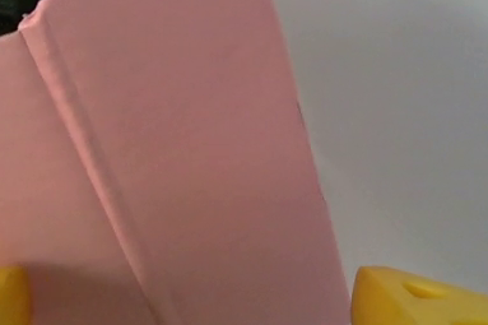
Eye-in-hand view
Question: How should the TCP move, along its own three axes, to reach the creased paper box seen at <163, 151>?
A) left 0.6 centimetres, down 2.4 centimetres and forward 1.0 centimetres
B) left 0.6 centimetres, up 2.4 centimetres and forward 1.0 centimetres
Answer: B

